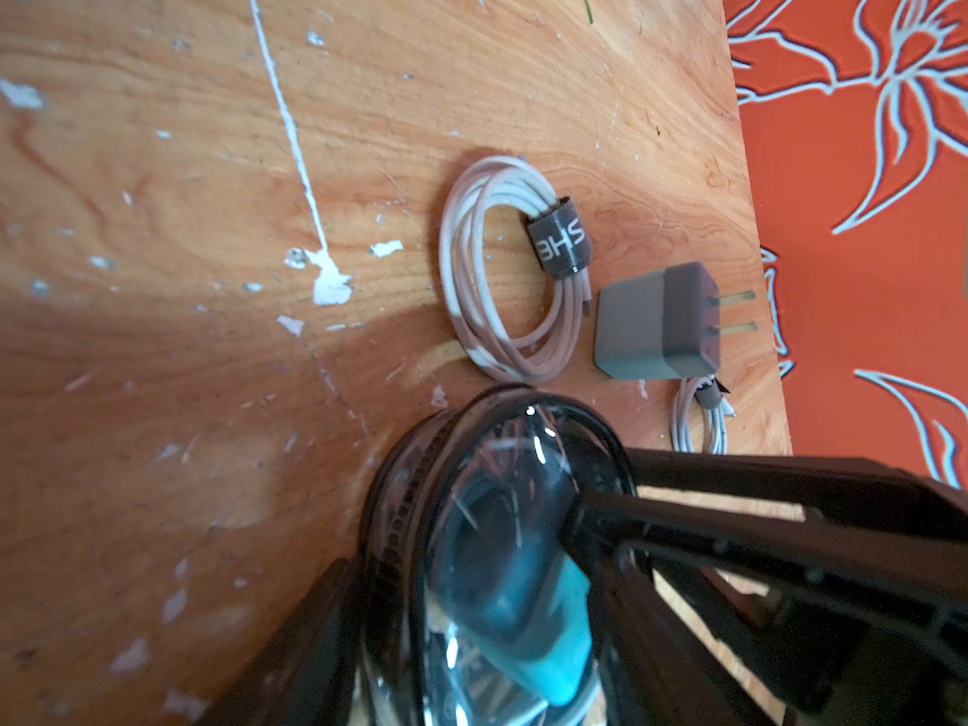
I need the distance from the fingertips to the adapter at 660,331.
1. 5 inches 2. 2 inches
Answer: 1
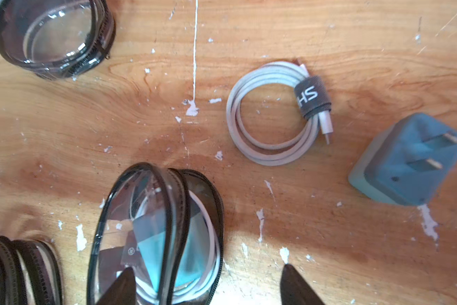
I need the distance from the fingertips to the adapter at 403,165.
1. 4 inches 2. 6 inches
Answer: 1
